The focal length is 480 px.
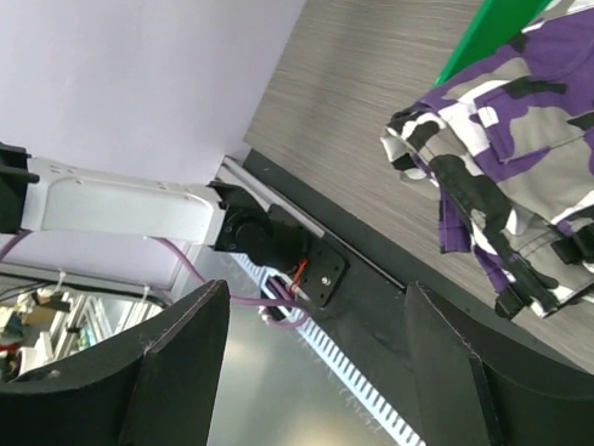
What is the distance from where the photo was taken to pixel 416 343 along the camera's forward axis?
13.5 centimetres

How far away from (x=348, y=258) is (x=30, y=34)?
0.536 m

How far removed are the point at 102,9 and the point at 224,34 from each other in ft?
0.607

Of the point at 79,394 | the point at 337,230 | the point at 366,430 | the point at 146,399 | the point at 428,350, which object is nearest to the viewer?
the point at 79,394

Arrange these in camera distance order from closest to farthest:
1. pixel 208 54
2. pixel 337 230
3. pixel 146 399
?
1. pixel 146 399
2. pixel 337 230
3. pixel 208 54

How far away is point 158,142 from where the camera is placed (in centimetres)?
82.6

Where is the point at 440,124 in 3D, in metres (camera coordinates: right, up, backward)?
(0.105, 0.072, -0.346)

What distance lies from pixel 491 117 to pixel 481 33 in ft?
0.543

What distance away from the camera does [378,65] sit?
636 mm

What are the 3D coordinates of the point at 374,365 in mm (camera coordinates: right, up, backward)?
(85, -155, -509)

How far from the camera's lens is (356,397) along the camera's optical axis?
518 millimetres

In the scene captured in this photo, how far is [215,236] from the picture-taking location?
55.2cm

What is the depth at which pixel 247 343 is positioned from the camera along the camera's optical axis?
70.0 cm

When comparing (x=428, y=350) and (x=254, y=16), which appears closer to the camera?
(x=428, y=350)

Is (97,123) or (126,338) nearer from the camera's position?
(126,338)

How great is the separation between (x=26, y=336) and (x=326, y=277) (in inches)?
52.46

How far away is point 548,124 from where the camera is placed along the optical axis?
33.2cm

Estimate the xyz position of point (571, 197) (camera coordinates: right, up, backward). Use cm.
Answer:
(17.6, 1.6, -29.4)

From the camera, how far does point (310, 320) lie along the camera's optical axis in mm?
608

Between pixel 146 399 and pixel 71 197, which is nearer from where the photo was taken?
pixel 146 399

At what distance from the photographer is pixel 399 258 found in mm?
536

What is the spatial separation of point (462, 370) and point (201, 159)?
822 mm

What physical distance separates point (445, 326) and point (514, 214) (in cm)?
23.5
